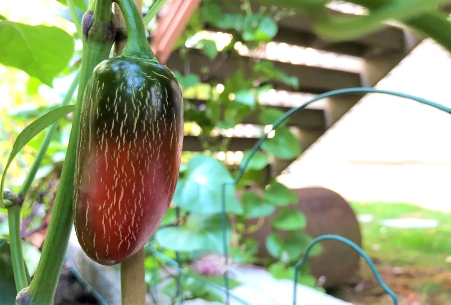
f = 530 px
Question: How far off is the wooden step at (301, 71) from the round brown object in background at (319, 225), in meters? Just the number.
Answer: 0.58

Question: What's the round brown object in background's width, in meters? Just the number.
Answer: 0.40

